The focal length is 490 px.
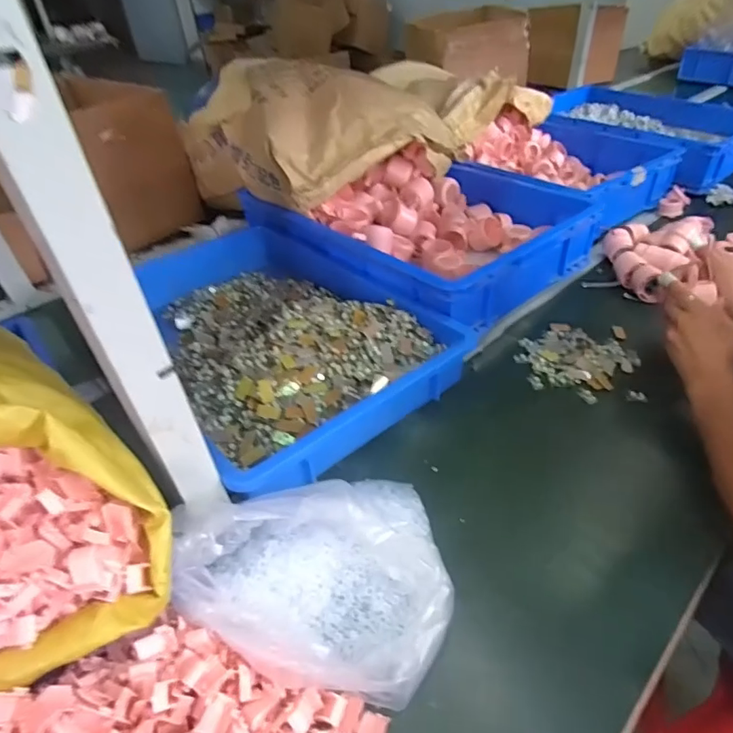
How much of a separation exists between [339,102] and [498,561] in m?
0.836

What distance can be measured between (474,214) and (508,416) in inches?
18.51

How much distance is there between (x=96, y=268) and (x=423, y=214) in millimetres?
785

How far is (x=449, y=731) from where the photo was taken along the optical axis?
68.2cm

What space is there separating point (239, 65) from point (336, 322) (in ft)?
2.013

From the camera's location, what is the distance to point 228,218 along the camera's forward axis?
1.127 m

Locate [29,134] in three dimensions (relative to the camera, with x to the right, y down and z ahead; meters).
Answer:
(-0.183, -0.126, 0.301)

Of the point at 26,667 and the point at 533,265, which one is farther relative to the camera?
the point at 533,265

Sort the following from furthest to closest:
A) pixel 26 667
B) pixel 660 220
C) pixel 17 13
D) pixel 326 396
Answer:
pixel 660 220 → pixel 326 396 → pixel 26 667 → pixel 17 13

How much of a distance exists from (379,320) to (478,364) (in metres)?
0.164

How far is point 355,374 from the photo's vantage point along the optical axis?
65.9 cm

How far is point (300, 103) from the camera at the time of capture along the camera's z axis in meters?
0.925

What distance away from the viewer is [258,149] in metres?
0.910

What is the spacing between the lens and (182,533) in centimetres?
47.3

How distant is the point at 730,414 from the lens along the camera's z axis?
536 mm

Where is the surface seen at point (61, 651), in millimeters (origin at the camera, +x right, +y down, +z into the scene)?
(-226, 214, 375)

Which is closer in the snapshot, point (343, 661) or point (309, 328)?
point (343, 661)

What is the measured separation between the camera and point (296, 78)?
0.965 metres

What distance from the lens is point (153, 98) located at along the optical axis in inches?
42.01

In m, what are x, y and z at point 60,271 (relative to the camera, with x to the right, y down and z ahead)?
(-0.192, -0.059, 0.337)

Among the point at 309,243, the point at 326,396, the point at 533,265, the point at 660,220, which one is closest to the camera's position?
the point at 326,396

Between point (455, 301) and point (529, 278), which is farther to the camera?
point (529, 278)

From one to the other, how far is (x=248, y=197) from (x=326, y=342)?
47.8 cm
